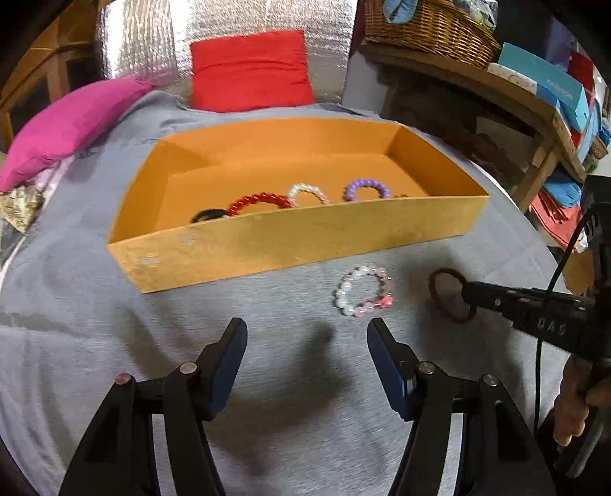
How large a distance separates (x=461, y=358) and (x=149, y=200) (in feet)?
1.081

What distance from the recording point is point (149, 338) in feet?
0.468

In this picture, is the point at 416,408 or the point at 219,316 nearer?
the point at 416,408

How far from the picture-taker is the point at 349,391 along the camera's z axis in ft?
0.434

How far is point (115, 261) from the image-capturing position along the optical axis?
18.3 cm

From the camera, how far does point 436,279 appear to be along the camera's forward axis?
0.194m

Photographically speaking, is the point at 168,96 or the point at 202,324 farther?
the point at 168,96

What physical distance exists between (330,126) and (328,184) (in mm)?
100

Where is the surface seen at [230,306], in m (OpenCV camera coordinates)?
(-0.056, 0.033, 0.167)

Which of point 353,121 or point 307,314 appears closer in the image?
point 307,314

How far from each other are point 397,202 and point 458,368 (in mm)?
139

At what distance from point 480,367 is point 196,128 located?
0.582m

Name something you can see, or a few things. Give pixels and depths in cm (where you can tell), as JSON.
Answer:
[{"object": "wicker basket", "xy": [427, 27]}, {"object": "red bead bracelet", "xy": [260, 197]}, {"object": "magenta cushion", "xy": [72, 122]}, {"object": "orange tray", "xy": [290, 244], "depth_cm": 16.9}, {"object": "dark brown hair band", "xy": [451, 301]}, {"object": "white pearl bracelet", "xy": [305, 189]}]

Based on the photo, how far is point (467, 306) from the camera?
0.177 metres

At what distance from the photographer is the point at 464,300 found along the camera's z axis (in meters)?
0.163

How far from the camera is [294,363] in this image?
14.3 centimetres

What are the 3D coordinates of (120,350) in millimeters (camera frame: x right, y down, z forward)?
(-144, 69, 131)

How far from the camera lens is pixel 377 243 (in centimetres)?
19.9
